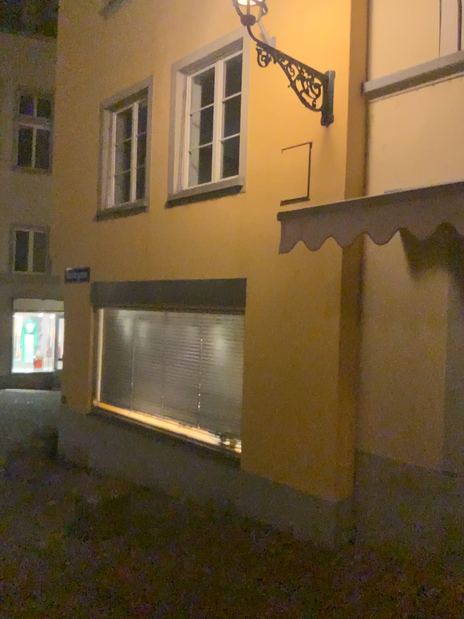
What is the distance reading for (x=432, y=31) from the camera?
4.01 metres

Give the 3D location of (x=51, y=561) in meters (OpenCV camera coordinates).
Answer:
(-1.40, 2.01, 4.04)

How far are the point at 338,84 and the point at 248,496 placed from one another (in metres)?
3.78

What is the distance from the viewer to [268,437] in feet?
15.6

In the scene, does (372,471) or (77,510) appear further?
(77,510)

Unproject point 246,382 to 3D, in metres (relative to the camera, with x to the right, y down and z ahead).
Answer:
(0.15, 0.76, 4.95)

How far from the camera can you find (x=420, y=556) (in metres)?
3.86

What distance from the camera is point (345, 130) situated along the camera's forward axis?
14.2ft

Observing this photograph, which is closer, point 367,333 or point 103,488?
point 367,333

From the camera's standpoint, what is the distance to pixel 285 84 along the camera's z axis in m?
4.68

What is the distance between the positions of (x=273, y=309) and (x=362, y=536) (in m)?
2.04

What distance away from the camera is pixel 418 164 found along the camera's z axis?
4027mm

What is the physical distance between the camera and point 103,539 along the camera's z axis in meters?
4.44

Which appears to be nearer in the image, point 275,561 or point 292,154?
point 275,561

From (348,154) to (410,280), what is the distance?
117cm

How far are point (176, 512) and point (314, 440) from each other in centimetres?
154

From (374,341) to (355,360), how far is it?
0.23 meters

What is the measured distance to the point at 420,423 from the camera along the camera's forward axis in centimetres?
396

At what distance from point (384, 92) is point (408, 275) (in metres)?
1.51

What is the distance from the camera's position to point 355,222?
256 centimetres

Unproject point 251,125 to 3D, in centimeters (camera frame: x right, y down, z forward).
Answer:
(19, -168, 492)
